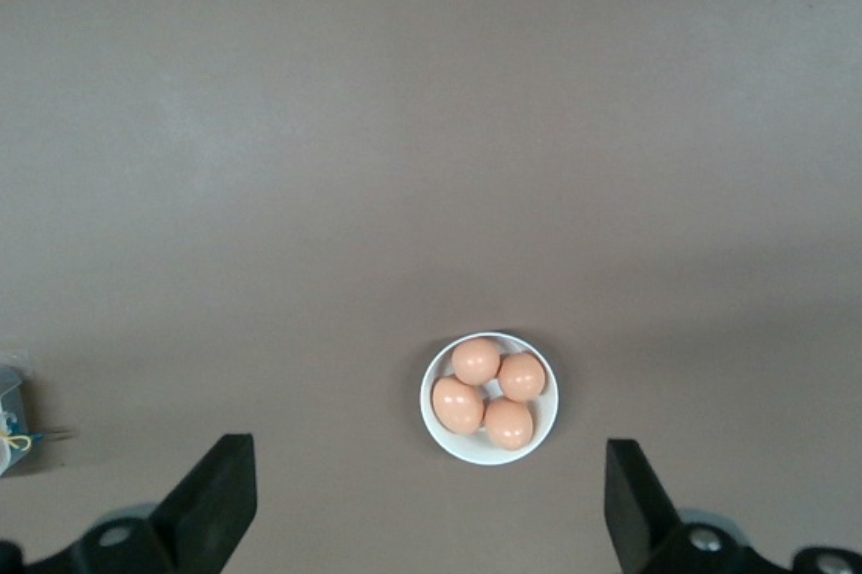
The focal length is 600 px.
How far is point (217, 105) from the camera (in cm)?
53.8
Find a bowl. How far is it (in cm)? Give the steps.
Location: (472, 447)
Opposite edges: (420, 398), (557, 398)
Size in the image = 557 - 420 = 137 px
True size ≈ 12.1 cm
Distance = focal length * true size / size in the image = 600 * 12.1 / 137 = 53.0 cm
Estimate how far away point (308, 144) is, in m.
0.541
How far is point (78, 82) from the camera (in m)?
0.537
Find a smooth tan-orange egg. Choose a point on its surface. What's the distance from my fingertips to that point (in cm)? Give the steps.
Where the fingertips would meet: at (434, 450), depth ≈ 16.4 cm
Smooth tan-orange egg: at (475, 358), depth ≈ 50.7 cm
Ahead = object depth - fingertip depth = 50.7 - 16.4 = 34.3 cm
Right of the fingertips ≈ 1.2 cm
Down from the fingertips ≈ 4.6 cm
Distance = sqrt(ahead^2 + right^2 + down^2) = sqrt(34.3^2 + 1.2^2 + 4.6^2) = 34.6 cm
